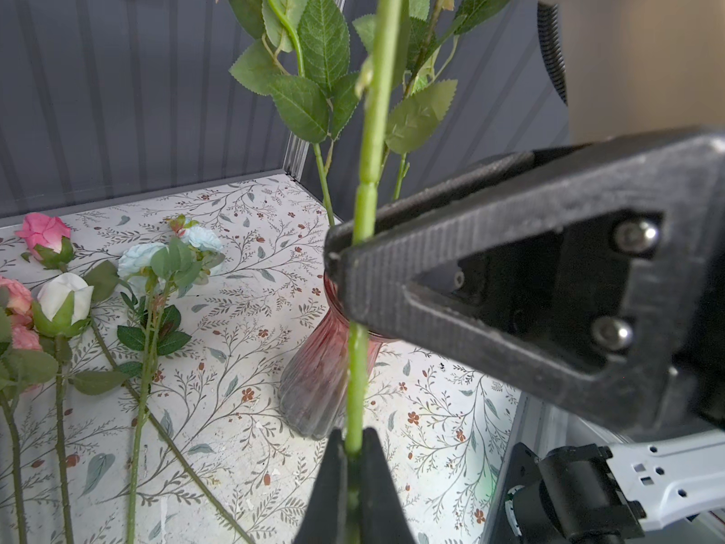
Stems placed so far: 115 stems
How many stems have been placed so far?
So far, 115 stems have been placed.

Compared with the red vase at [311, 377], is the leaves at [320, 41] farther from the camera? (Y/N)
N

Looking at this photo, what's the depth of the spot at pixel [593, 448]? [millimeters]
about 339 millimeters

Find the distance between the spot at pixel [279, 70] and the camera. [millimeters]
about 234 millimeters

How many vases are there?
Just one.

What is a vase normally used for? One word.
Display

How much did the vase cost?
Can't tell from the photo.

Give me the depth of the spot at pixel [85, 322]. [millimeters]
about 338 millimeters

